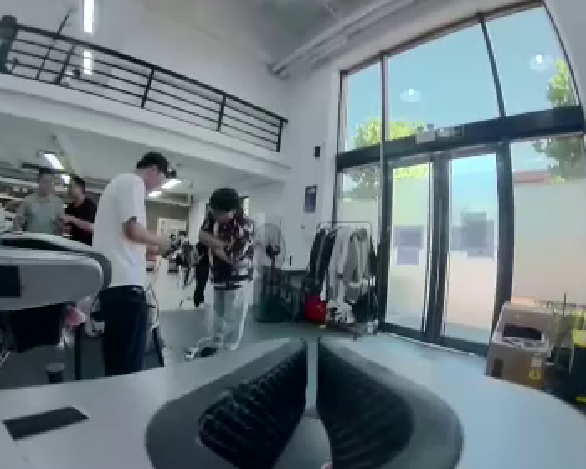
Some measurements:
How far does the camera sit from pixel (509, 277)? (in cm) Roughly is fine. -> Around 255 cm
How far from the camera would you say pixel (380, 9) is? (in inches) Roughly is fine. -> Around 134 in
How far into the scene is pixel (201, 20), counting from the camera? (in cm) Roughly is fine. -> Around 441 cm
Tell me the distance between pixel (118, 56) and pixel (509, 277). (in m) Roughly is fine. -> Around 7.13 m
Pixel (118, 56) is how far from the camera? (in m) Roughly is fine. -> Around 3.52 m
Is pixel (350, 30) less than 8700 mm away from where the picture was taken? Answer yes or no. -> Yes
